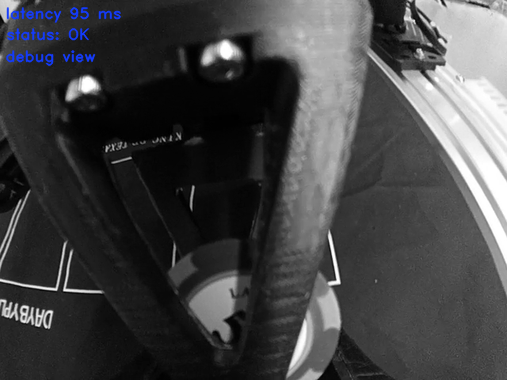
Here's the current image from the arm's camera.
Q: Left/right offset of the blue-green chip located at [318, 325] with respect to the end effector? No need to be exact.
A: Just about 13 mm right.
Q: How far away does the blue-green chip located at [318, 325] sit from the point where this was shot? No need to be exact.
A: About 49 mm.
